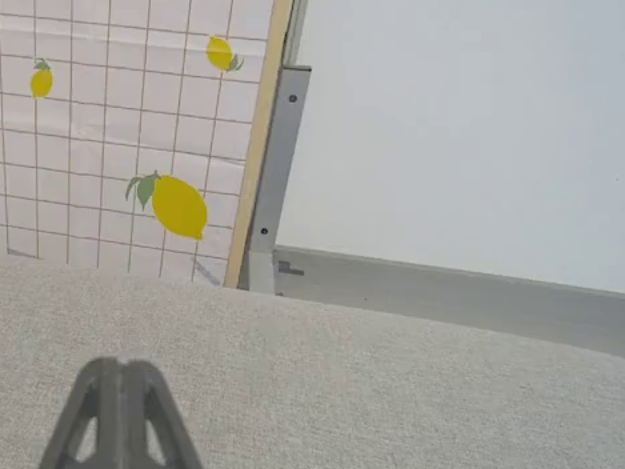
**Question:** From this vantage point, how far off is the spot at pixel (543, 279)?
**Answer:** Roughly 1.234 meters.

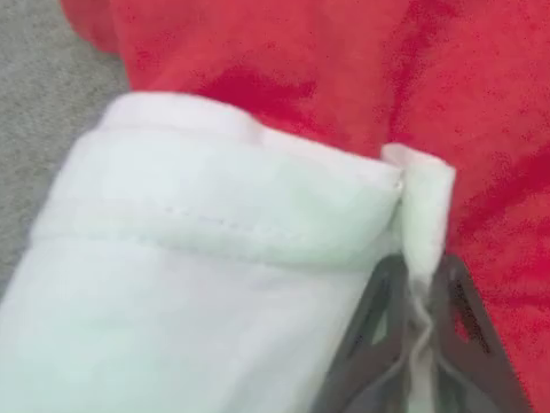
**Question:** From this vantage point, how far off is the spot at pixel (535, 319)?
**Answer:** Roughly 0.098 meters.

